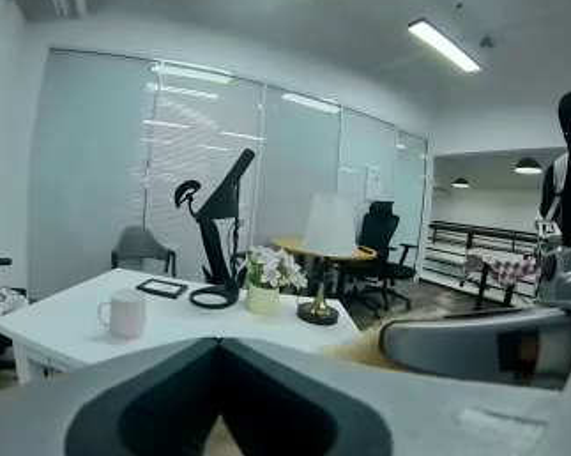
<question>Compute the depth difference, the point at (433, 43) minus the point at (128, 20). I need it in meters. Digits only.</question>
<answer>0.47</answer>
<question>What distance is the point at (278, 186) from the camera at? I need it in meters. Digits only.</question>
<answer>2.83</answer>
<question>Determine whether the point at (41, 145) or the point at (326, 243) is closer to the camera.</question>
<answer>point at (326, 243)</answer>
<question>Looking at this photo, what's the depth of the point at (45, 163)? I need it in meters. Digits only.</question>
<answer>1.64</answer>
<question>What is the distance between the camera and the point at (172, 257)? I need it in meters. Digits only.</question>
<answer>2.03</answer>
<question>I'm wondering how far the point at (172, 257) is from the point at (326, 243). I need it in meters. Digits only.</question>
<answer>1.65</answer>
